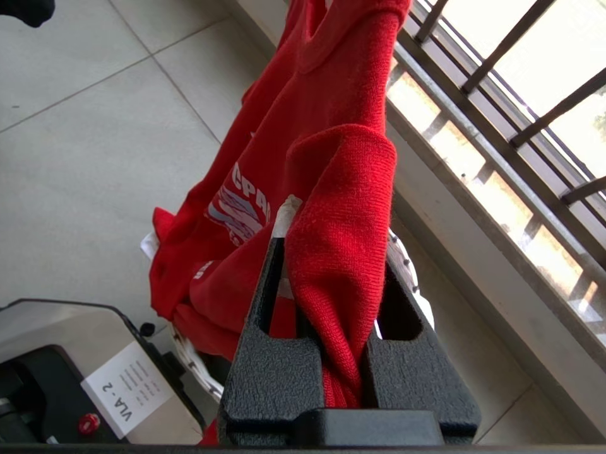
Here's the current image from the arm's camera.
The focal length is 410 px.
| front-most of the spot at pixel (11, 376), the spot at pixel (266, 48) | spot at pixel (11, 376) |
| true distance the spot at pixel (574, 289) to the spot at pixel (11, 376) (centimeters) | 90.2 |
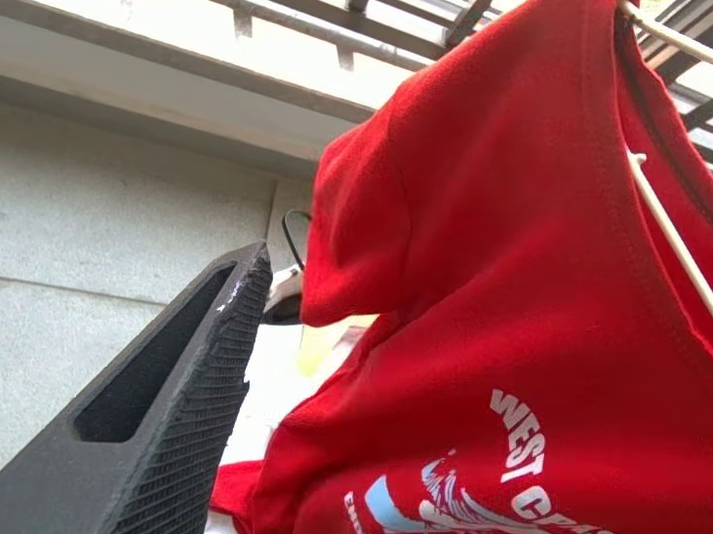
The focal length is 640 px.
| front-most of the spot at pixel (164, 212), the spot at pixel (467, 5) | spot at pixel (467, 5) |
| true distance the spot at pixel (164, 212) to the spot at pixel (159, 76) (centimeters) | 20.6 |
